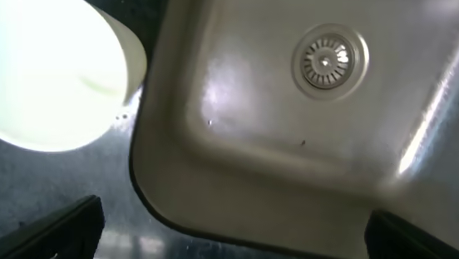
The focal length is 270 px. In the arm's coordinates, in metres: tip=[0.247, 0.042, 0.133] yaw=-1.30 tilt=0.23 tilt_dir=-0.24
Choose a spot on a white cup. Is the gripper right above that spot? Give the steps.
White cup: pixel (58, 57)
Where the gripper would land: (212, 80)
Gap right in the picture ≈ -0.076 m
Gap up in the picture ≈ 0.049 m
Picture right, in the arm's axes = (cos(yaw), sin(yaw)) = (cos(-1.30), sin(-1.30)) = (0.267, -0.964)
Picture up, in the arm's axes = (-sin(yaw), cos(yaw)) = (0.964, 0.267)
Move = gap right × picture right + gap up × picture up = -0.076 × (0.267, -0.964) + 0.049 × (0.964, 0.267) = (0.027, 0.086) m
Goal = tip + move = (0.247, 0.042) + (0.027, 0.086) = (0.274, 0.128) m
Length of the move = √(0.027² + 0.086²) = 0.090 m
Lined up (within 0.02 m)? 0.090 ≥ 0.02, so no
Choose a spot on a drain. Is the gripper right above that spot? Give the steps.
Drain: pixel (330, 57)
Where the gripper would land: (212, 80)
Gap right in the picture ≈ 0.177 m
Gap up in the picture ≈ 0.036 m
Picture right, in the arm's axes = (cos(yaw), sin(yaw)) = (cos(-1.30), sin(-1.30)) = (0.267, -0.964)
Picture up, in the arm's axes = (-sin(yaw), cos(yaw)) = (0.964, 0.267)
Move = gap right × picture right + gap up × picture up = 0.177 × (0.267, -0.964) + 0.036 × (0.964, 0.267) = (0.082, -0.161) m
Goal = tip + move = (0.247, 0.042) + (0.082, -0.161) = (0.329, -0.119) m
Length of the move = √(0.082² + (-0.161)²) = 0.181 m
Lined up (within 0.02 m)? 0.181 ≥ 0.02, so no
